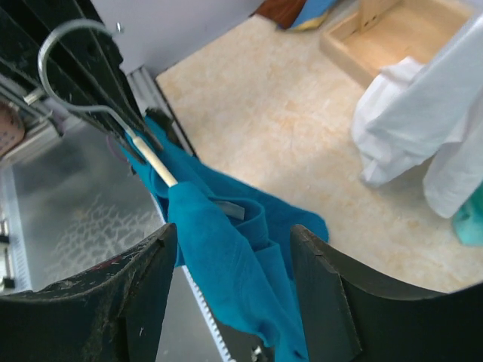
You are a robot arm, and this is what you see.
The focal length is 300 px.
The distance from the fingertips to the t-shirt at column 227, row 257 is 0.032 metres.
